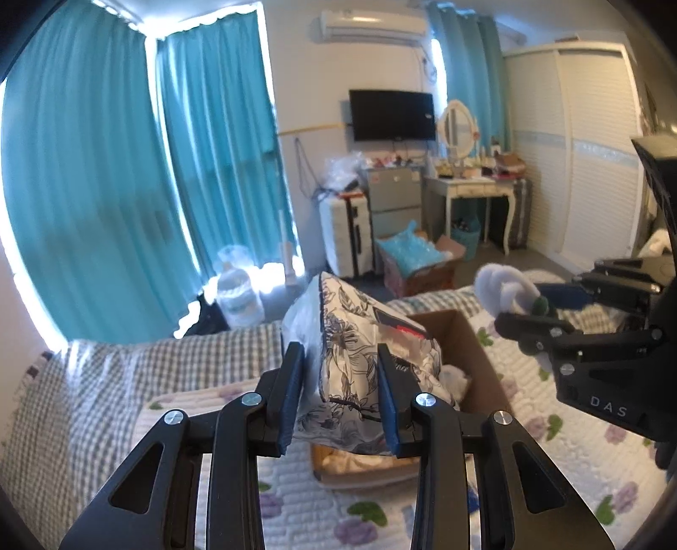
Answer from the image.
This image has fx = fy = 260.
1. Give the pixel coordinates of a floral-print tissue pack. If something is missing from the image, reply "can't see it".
[363, 356]
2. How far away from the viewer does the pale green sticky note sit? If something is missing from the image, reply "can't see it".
can't see it
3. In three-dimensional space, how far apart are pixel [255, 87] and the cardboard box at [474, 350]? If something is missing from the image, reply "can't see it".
About 2.20 meters, straight-line.
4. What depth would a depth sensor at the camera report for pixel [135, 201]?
The camera is 1.20 meters from pixel [135, 201].
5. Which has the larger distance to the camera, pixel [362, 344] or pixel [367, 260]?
Pixel [367, 260] is the farther one.
